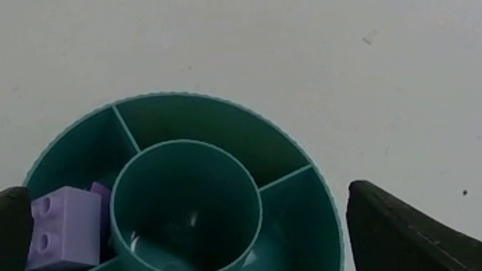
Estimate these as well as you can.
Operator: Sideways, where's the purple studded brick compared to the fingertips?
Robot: 5.3 centimetres to the left.
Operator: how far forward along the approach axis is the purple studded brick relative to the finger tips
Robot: 3.0 centimetres.
